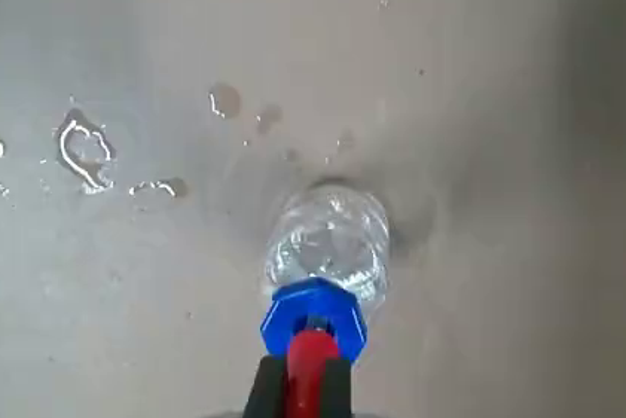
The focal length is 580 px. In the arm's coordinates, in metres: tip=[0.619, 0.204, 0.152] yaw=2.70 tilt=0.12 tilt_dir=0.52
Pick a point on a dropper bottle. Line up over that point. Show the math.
Dropper bottle: pixel (327, 250)
Spot straight below the gripper: (320, 331)
Offset right in the picture ≈ -0.002 m
Offset up in the picture ≈ 0.012 m
Picture right, in the arm's axes = (cos(yaw), sin(yaw)) = (cos(2.70), sin(2.70)) = (-0.904, 0.427)
Picture up, in the arm's axes = (-sin(yaw), cos(yaw)) = (-0.427, -0.904)
Move = offset right × picture right + offset up × picture up = -0.002 × (-0.904, 0.427) + 0.012 × (-0.427, -0.904) = (-0.003, -0.012) m
Target = tip + move = (0.619, 0.204) + (-0.003, -0.012) = (0.616, 0.192) m
Distance to move = √((-0.003)² + (-0.012)²) = 0.012 m
Lined up to begin with (within 0.02 m)? 0.012 < 0.02, so yes
